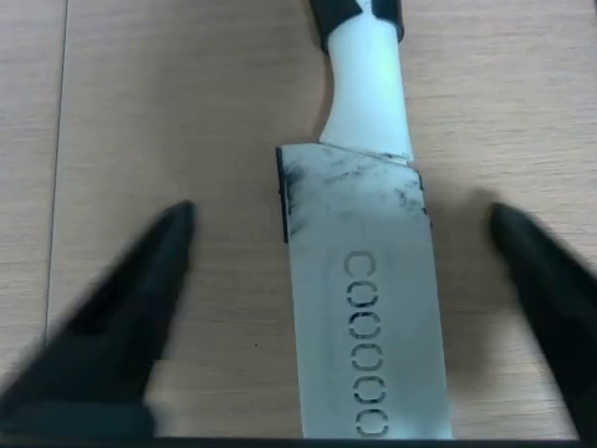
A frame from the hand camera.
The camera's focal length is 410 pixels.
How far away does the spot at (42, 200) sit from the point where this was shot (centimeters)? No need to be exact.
17 cm
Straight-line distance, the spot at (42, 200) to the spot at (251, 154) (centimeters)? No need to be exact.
9 cm
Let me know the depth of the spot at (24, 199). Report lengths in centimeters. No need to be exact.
17 cm
